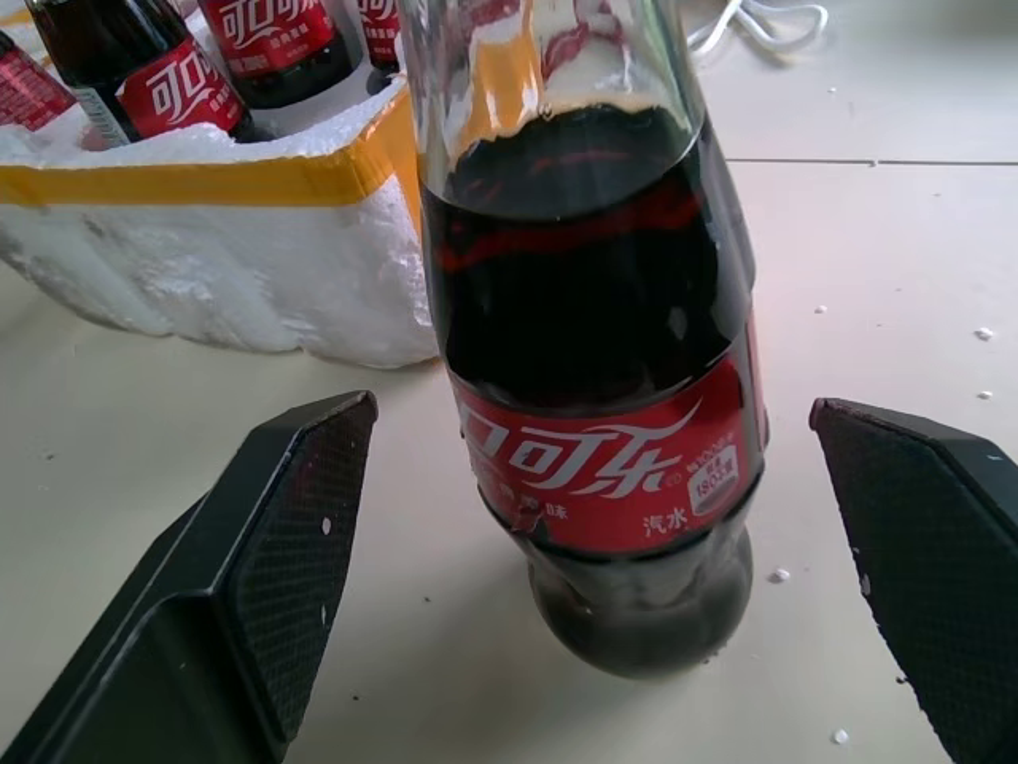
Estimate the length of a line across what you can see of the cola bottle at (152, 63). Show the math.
Real size ≈ 4.8 cm
Endpoints: (84, 111), (192, 37)
Size in the image = √((192 − 84)² + (111 − 37)²) = 131 px
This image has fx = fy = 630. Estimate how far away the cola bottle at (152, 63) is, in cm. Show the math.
Depth = focal length × real size ÷ size in the image = 630 × 4.8 ÷ 131 = 23.1 cm
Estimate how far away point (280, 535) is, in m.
0.066
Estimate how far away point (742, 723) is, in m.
0.143
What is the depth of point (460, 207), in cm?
8.1
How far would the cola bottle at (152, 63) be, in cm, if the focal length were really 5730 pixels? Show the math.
Depth = focal length × real size ÷ size in the image = 5730 × 4.8 ÷ 131 = 210.0 cm
